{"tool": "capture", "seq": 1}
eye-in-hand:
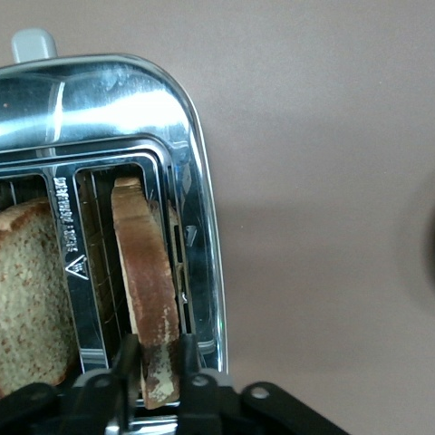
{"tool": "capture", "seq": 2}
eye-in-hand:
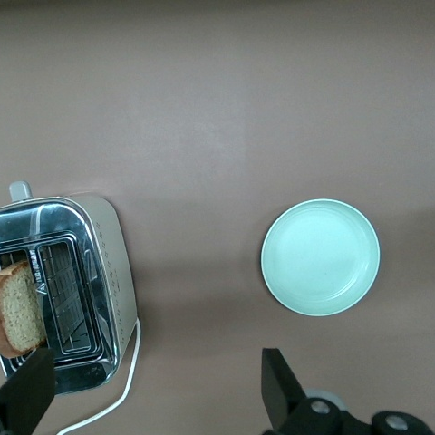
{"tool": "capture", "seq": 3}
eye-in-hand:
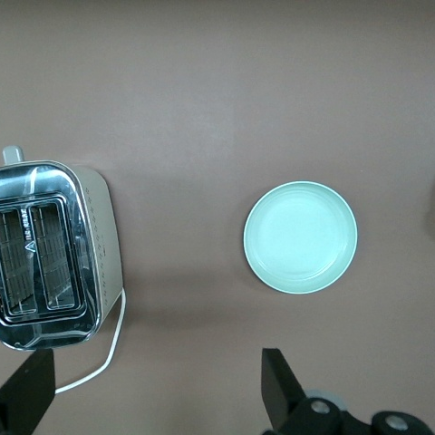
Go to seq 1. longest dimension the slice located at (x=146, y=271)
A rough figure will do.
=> approx. 113 millimetres
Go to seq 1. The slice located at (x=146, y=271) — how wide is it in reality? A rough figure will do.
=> approx. 20 millimetres
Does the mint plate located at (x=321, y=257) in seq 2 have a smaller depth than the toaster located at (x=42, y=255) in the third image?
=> no
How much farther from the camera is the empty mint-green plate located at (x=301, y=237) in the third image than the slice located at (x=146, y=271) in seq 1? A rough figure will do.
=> 485 millimetres
